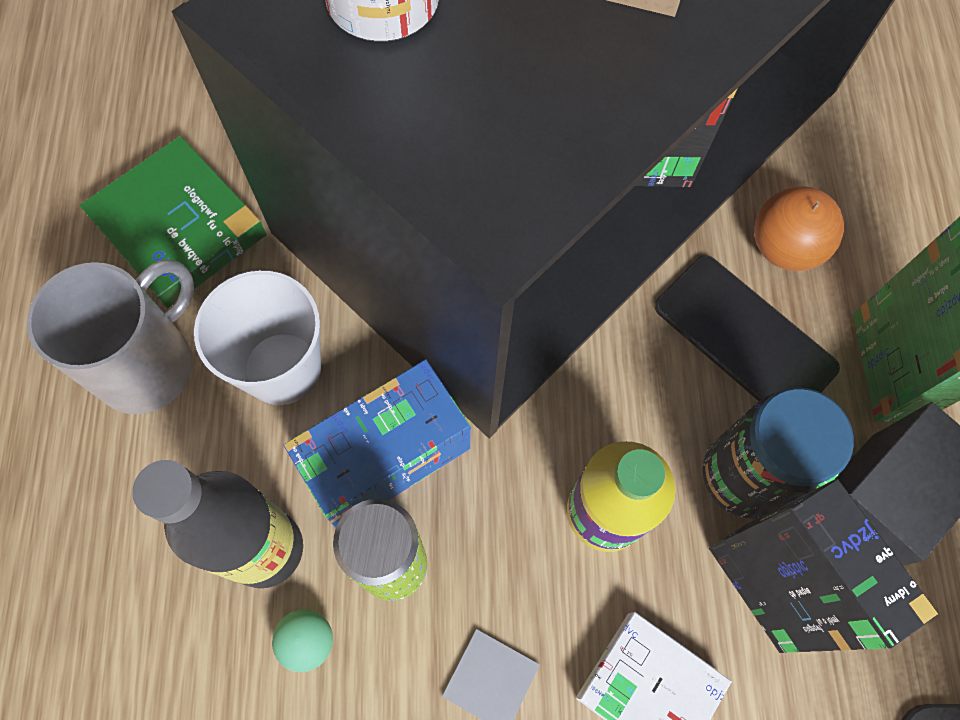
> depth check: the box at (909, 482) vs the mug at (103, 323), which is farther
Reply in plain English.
Ranking the box at (909, 482) and the mug at (103, 323) by depth, the farther comes out as the mug.
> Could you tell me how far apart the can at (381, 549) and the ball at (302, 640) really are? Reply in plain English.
The Euclidean distance from the can at (381, 549) to the ball at (302, 640) measures 12.1 centimeters.
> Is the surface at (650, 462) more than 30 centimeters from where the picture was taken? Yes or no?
yes
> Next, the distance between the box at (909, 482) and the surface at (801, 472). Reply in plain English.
The real-world distance between the box at (909, 482) and the surface at (801, 472) is approximately 9.4 centimeters.
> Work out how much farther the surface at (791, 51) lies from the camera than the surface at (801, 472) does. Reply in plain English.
The depth offset of the surface at (791, 51) relative to the surface at (801, 472) is 25.2 centimeters.
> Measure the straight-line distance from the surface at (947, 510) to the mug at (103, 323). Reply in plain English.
distance from the surface at (947, 510) to the mug at (103, 323) is roughly 64.4 centimeters
